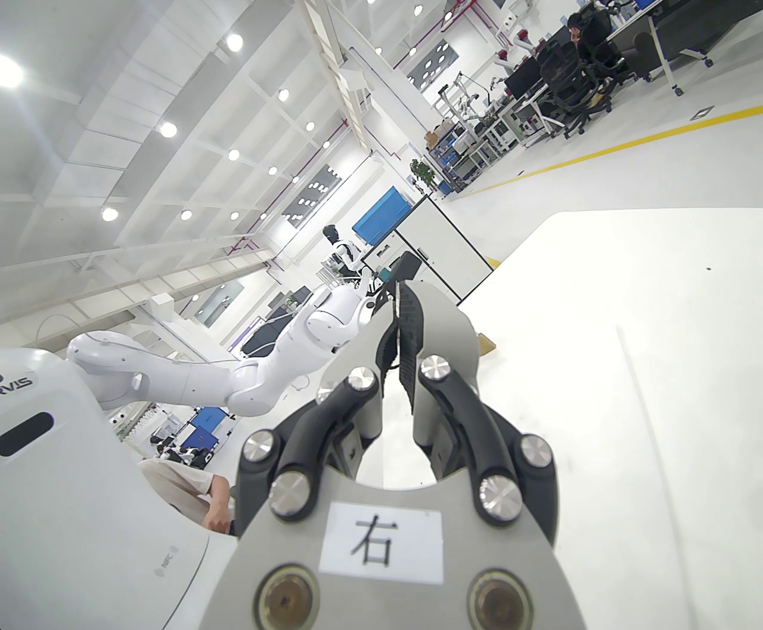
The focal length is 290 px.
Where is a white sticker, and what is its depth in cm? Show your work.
Pixel: (366, 541)
Endpoints: (324, 537), (442, 548)
Size in the image = sqrt((442 - 324)^2 + (548 - 537)^2) = 119 px
True size ≈ 2.2 cm
Distance from the camera = focal length * true size / size in the image = 290 * 2.2 / 119 = 5.4 cm
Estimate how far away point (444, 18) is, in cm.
504.3
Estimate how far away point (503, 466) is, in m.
0.062
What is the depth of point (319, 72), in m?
4.342
